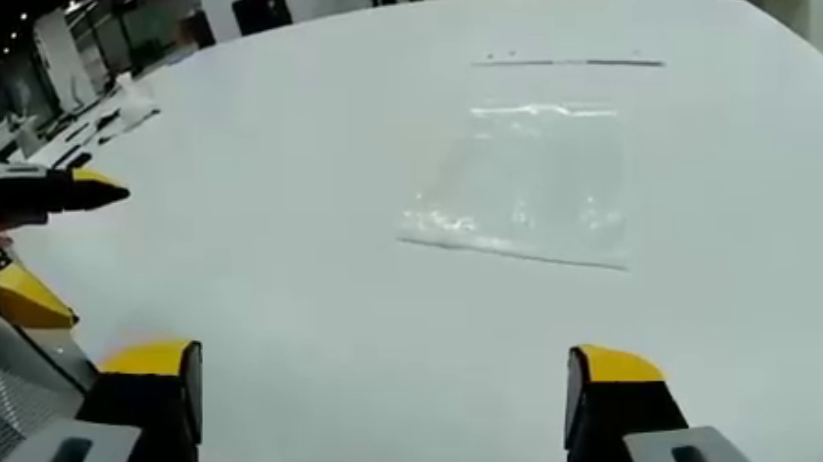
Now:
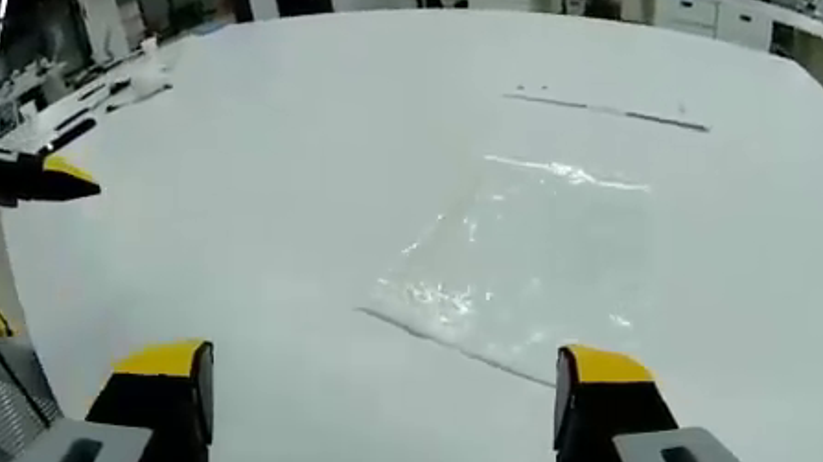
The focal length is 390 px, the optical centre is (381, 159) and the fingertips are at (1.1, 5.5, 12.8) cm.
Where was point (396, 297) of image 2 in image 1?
[420, 223]
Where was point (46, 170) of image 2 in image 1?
[77, 180]
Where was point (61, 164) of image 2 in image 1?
[90, 174]
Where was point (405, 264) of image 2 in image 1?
[421, 203]
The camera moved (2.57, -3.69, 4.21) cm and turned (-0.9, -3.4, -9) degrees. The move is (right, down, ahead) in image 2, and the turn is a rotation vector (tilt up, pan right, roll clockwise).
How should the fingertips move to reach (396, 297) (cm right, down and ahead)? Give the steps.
Match in image 1: (420, 223)
Lens distortion: too large to triangulate
Estimated depth ≈ 24.8 cm
Right of the camera ≈ 1.0 cm
Down from the camera ≈ 9.2 cm
From the fingertips = (right, down, depth) − fingertips = (1.0, 9.2, 24.8) − (1.1, 5.5, 12.8) = (-0.1, 3.7, 12.0) cm
Would closing now pinch that exact spot? no
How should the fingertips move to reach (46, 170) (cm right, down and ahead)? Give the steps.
Match in image 1: (77, 180)
Lens distortion: too large to triangulate
Estimated depth ≈ 19.0 cm
Right of the camera ≈ -22.5 cm
Down from the camera ≈ 0.7 cm
From the fingertips = (right, down, depth) − fingertips = (-22.5, 0.7, 19.0) − (1.1, 5.5, 12.8) = (-23.6, -4.8, 6.2) cm
Would closing now pinch that exact spot? no
